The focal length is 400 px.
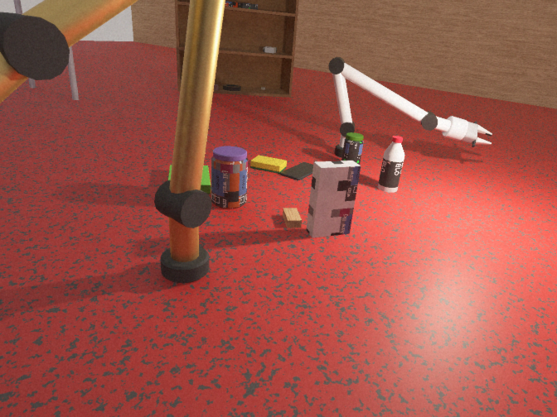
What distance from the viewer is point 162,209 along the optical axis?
684 millimetres

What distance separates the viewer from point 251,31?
8.414ft

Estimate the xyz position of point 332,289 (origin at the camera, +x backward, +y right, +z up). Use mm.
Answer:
(-725, 100, -150)

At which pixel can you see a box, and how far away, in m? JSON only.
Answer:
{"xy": [332, 198], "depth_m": 0.868}

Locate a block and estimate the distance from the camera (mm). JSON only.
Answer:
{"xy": [292, 218], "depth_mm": 938}

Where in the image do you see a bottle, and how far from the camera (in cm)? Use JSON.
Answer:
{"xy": [391, 166], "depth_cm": 115.4}

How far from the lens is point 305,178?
1.24 metres

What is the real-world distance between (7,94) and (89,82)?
227.6 cm

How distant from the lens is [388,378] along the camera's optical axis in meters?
0.55

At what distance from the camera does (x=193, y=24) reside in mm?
588

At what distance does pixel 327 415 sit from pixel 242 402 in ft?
0.35

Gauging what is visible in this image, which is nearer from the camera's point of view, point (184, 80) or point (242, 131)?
point (184, 80)

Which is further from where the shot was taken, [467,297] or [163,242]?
[163,242]

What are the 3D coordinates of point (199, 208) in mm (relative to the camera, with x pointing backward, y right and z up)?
(-676, -133, 1)

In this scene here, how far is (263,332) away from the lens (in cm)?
61.6

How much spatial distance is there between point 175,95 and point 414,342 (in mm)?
2061

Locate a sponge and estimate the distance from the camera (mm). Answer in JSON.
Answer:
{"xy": [268, 164], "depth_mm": 1261}

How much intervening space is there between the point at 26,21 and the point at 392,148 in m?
0.93

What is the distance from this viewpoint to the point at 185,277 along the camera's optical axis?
2.321 feet

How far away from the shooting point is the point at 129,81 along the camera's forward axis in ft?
8.57

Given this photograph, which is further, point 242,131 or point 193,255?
point 242,131
